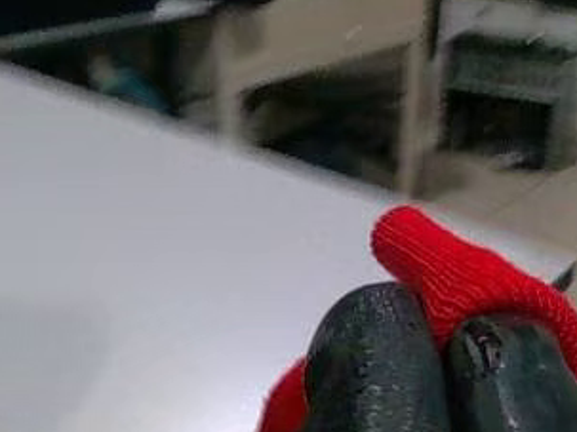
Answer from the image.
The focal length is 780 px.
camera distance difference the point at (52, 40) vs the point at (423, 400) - 90.8 centimetres
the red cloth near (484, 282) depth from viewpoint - 8.3 centimetres
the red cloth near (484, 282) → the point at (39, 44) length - 95.9 centimetres
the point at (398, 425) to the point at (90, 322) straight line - 35.1 centimetres
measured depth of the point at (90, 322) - 39.5 centimetres
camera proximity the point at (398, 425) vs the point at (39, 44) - The point at (398, 425)
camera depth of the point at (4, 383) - 35.1 centimetres
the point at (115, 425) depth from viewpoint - 32.5 centimetres
